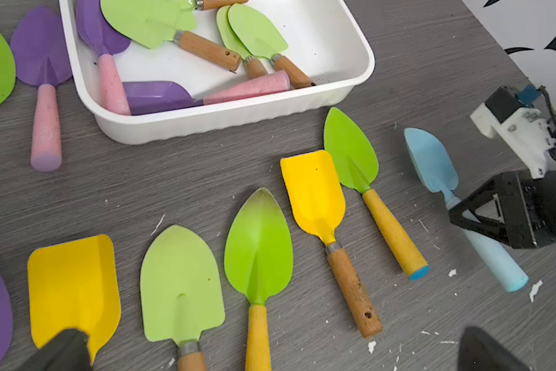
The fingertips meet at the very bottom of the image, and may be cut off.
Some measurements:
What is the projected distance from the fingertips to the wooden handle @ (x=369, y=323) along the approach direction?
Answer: 18.4 cm.
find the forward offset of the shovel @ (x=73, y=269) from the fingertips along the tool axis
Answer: 18.1 cm.
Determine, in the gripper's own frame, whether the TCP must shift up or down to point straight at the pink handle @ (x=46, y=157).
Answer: Down.
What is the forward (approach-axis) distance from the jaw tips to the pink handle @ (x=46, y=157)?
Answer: 24.8 cm.
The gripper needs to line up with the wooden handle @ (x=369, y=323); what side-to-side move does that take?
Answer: Right 9.9 cm.
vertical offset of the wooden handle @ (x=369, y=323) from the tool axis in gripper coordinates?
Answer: Down 22.1 cm.
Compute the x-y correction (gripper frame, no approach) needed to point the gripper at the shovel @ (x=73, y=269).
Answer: Left 16.3 cm, down 15.4 cm.
